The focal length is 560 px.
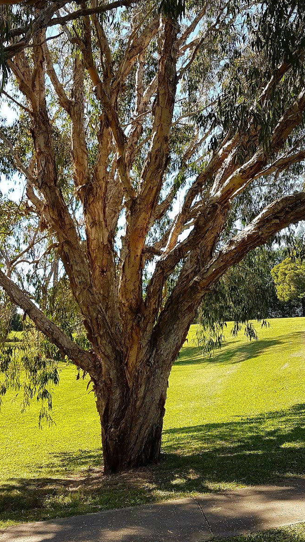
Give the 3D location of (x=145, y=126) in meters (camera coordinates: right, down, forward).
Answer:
(-0.12, -2.70, 10.37)

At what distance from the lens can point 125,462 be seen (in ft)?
22.4

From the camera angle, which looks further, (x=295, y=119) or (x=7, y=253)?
(x=7, y=253)

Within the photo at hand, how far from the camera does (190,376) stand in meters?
19.9

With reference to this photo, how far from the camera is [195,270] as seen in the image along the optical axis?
665 cm

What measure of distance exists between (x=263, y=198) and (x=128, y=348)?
14.5 ft

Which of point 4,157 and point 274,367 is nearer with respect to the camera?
point 4,157

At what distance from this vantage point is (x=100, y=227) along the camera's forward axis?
7.32 meters

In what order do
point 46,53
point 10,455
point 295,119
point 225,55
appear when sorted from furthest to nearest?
point 10,455 → point 225,55 → point 46,53 → point 295,119

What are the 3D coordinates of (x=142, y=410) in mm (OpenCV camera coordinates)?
(-118, 1682, 6782)

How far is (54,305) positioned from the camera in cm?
975

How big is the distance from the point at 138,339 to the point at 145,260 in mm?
1947

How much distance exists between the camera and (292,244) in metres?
8.91

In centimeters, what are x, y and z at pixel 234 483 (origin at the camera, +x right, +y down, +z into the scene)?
(79, 203, 538)

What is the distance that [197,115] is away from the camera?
30.1 ft

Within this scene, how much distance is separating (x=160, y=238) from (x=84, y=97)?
3075mm

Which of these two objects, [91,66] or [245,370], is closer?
[91,66]

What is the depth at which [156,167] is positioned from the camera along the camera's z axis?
6730 mm

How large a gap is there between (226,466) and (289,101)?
13.7ft

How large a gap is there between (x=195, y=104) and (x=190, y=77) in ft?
1.87

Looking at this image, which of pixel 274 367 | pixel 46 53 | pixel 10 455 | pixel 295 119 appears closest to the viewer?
pixel 295 119

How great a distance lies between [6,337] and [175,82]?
5683 mm

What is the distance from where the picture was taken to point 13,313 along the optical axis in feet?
36.7
